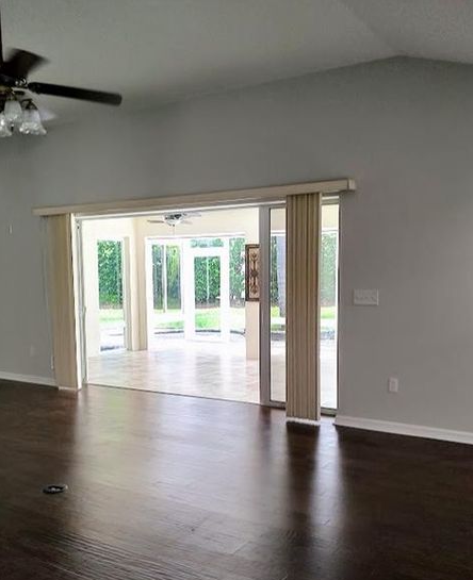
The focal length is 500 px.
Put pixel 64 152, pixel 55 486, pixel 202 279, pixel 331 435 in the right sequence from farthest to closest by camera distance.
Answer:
pixel 202 279
pixel 64 152
pixel 331 435
pixel 55 486

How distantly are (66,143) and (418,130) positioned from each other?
4296 millimetres

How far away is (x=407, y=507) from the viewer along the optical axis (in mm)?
3056

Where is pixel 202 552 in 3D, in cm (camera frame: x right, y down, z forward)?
(-18, 139, 262)

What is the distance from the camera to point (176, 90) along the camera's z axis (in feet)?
17.1

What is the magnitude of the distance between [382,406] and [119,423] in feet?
8.40

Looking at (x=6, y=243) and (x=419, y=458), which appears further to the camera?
(x=6, y=243)

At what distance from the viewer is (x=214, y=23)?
3651mm

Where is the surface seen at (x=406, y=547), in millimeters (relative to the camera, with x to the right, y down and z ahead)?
(911, 1382, 2604)

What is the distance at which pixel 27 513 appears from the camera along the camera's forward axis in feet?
10.3

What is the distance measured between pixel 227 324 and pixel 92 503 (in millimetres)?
6834

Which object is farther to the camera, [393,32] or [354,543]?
[393,32]

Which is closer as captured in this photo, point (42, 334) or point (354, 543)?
point (354, 543)

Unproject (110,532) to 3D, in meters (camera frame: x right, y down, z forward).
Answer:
(-0.72, 1.40, 2.87)

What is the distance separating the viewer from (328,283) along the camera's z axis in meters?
4.91

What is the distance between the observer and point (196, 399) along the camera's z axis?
227 inches

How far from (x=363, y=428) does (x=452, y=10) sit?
3422mm

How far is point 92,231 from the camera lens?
877 cm

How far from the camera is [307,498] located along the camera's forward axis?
10.5 feet

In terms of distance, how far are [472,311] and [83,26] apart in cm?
376

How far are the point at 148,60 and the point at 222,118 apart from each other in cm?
111

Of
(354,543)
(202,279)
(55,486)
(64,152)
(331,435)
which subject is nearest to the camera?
(354,543)

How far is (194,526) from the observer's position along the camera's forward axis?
9.53 feet
